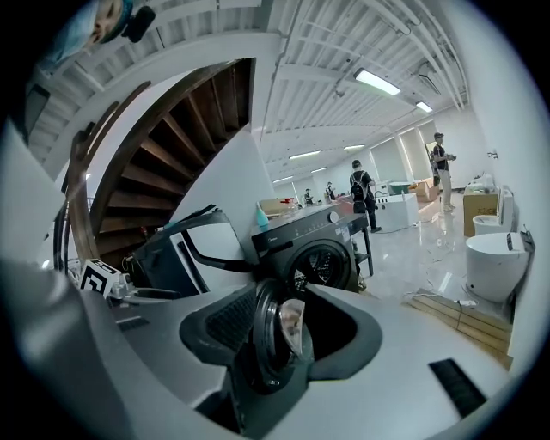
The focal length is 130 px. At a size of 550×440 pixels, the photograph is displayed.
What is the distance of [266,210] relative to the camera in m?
1.977

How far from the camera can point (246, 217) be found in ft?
6.779

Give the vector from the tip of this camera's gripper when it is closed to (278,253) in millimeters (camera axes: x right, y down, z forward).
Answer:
(12, 123, 584)

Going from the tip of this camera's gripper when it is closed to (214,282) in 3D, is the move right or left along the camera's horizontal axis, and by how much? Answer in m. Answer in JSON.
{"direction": "left", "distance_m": 0.381}

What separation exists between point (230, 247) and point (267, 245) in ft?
0.991

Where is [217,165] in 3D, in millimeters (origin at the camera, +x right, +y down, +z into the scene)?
(-944, -879, 1874)

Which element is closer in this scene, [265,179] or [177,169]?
[177,169]

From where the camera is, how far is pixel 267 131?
8.443 ft

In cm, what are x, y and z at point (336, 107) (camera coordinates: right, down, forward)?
(129.3, -246.4, 216.2)

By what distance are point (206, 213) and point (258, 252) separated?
0.506 m

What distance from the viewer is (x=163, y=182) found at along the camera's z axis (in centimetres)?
123.4

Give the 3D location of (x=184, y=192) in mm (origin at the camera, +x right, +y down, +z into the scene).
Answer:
(-1440, -444, 1745)

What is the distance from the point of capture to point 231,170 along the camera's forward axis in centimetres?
194.7

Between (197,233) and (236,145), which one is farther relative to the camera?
(236,145)

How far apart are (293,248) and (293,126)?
3.060 metres

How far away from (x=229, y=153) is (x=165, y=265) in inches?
74.32

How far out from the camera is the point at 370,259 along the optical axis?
1.386 meters

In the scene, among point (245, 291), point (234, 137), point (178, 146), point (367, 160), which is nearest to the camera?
point (245, 291)

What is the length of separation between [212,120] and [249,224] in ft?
5.184

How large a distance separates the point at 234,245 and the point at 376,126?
554.4cm

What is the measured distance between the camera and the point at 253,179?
81.39 inches

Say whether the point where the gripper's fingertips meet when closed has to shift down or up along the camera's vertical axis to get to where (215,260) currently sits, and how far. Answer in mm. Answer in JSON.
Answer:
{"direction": "down", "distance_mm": 194}

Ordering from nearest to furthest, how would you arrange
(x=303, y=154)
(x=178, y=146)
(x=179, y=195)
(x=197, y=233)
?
(x=197, y=233) → (x=178, y=146) → (x=179, y=195) → (x=303, y=154)

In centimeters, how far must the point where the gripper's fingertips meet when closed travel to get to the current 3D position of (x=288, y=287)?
70.3

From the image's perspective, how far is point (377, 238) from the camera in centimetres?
226.8

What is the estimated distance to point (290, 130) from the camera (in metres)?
2.765
